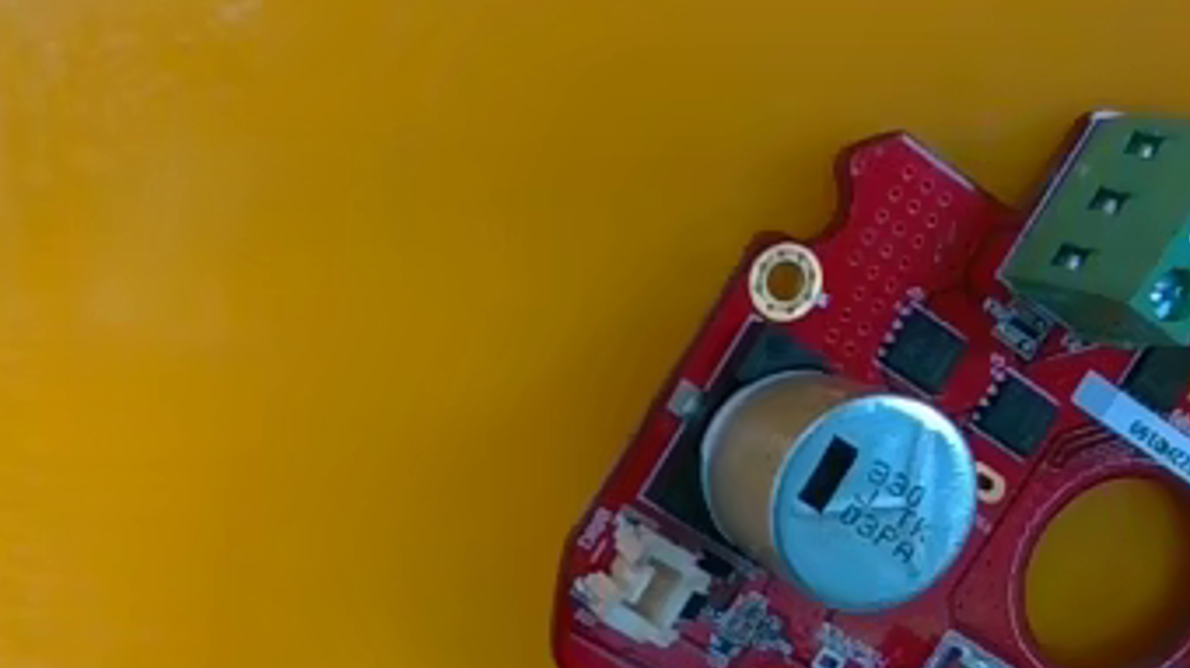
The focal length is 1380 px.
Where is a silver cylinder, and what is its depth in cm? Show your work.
Position in the image: (831, 487)
Edge pixels: (706, 447), (968, 534)
Size in the image = √((968 - 706)² + (534 - 447)²) = 276 px
Real size ≈ 2.0 cm
Distance from the camera = focal length · real size / size in the image = 1380 · 2.0 / 276 = 10.0 cm
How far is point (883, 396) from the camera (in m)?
0.096
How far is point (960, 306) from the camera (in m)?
0.113
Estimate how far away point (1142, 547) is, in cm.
12.5
